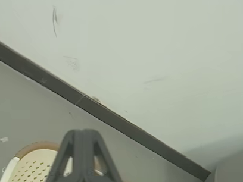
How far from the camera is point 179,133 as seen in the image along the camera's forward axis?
0.78 meters

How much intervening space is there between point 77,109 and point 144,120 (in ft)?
0.59

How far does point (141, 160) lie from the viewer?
0.77 metres

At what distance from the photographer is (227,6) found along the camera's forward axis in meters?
0.52

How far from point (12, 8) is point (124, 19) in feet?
0.72

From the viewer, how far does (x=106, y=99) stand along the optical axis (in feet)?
2.33

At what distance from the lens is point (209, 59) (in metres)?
0.60

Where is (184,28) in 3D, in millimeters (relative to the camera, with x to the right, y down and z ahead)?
(116, -115, 557)

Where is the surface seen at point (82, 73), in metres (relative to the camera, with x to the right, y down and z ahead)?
(-0.088, -0.037, 0.658)

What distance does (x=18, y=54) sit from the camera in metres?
0.63

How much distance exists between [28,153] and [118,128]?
0.40 m

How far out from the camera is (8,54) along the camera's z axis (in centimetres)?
62.3

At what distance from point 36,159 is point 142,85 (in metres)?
0.32

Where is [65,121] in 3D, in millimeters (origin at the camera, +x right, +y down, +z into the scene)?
(-128, 71, 650)

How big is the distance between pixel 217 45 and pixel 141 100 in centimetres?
21.6

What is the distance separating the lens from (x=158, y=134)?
79.2 cm

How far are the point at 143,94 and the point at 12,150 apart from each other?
322 mm

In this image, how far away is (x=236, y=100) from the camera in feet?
2.22
